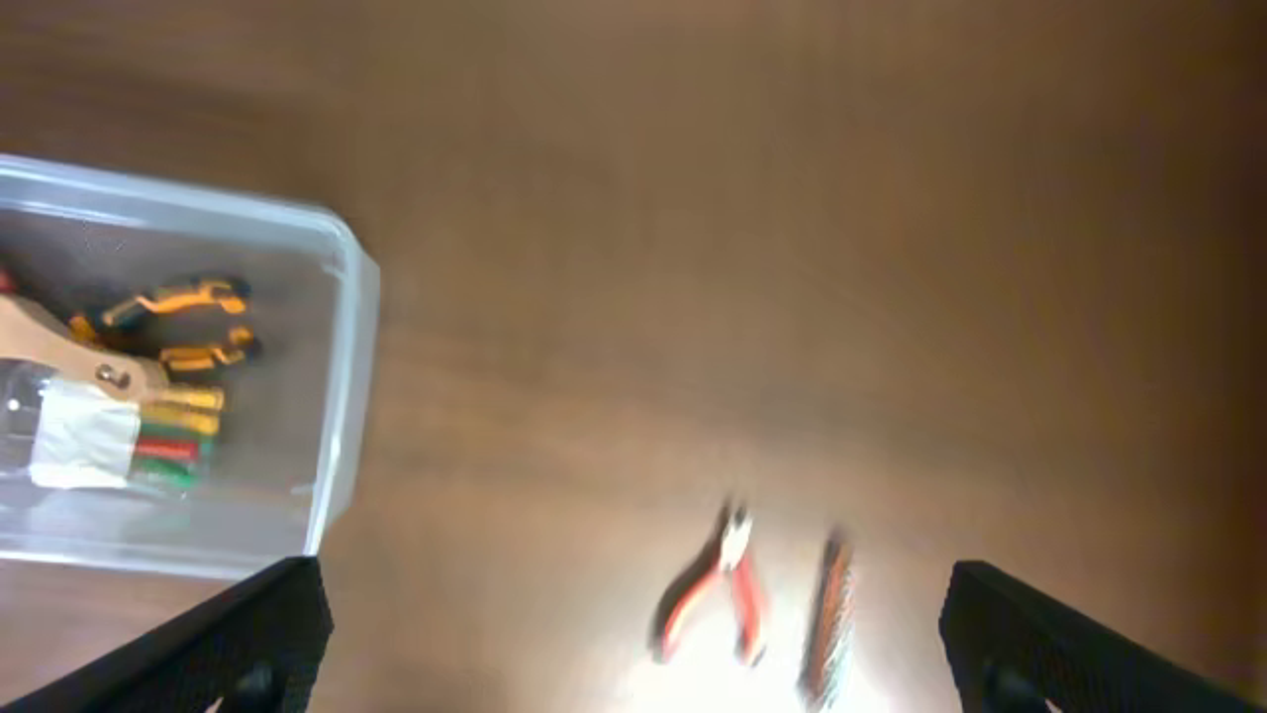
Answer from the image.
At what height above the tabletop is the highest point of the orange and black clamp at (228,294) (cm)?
1.7 cm
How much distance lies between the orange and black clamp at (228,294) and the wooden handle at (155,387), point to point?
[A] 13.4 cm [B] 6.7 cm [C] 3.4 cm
B
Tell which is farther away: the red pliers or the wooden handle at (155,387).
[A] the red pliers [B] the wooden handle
A
